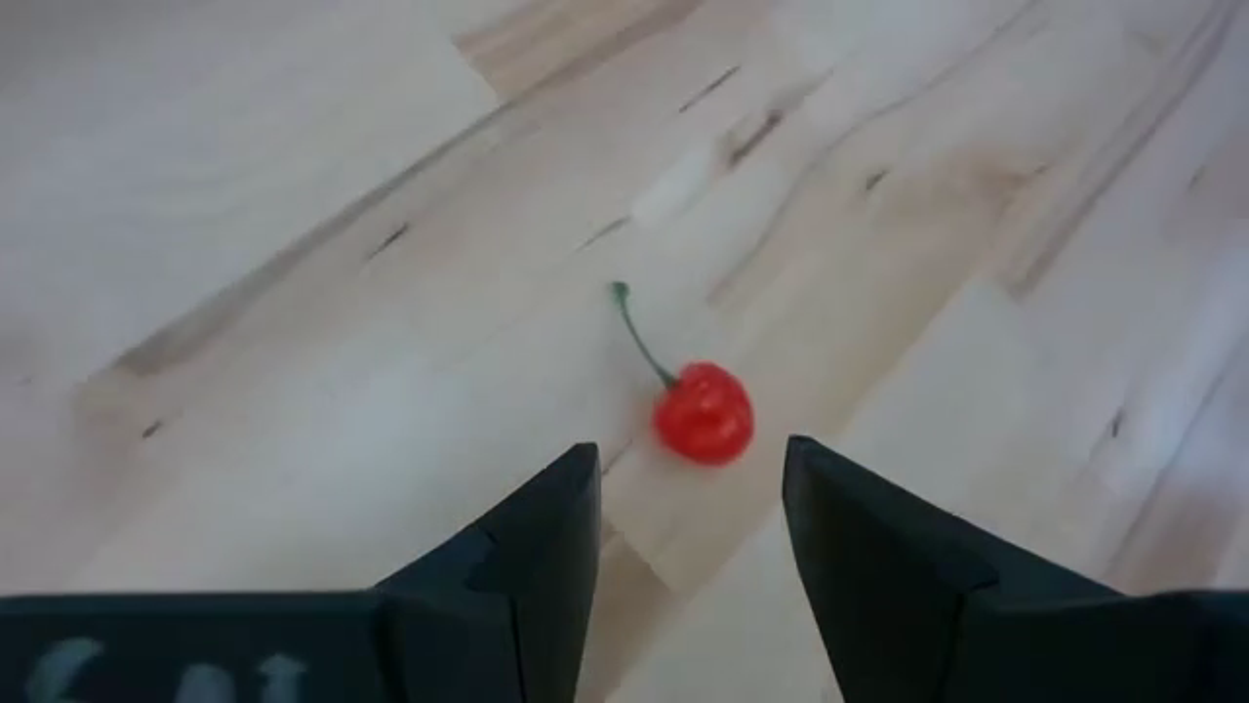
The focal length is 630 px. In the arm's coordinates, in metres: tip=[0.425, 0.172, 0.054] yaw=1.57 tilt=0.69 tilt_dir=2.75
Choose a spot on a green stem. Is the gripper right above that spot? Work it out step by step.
Green stem: at (641, 342)
Spot straight below the gripper: (605, 492)
Error right in the image ≈ 0.008 m
Error up in the image ≈ 0.040 m
Image right, in the arm's axes = (cos(yaw), sin(yaw)) = (cos(1.57), sin(1.57)) = (0.001, 1.000)
Image up, in the arm's axes = (-sin(yaw), cos(yaw)) = (-1.000, 0.001)
Move = error right × image right + error up × image up = 0.008 × (0.001, 1.000) + 0.040 × (-1.000, 0.001) = (-0.040, 0.008) m
New position = tip + move = (0.425, 0.172) + (-0.040, 0.008) = (0.385, 0.180) m
Distance to move = √((-0.040)² + 0.008²) = 0.041 m
Lined up (within 0.02 m)? 0.041 ≥ 0.02, so no
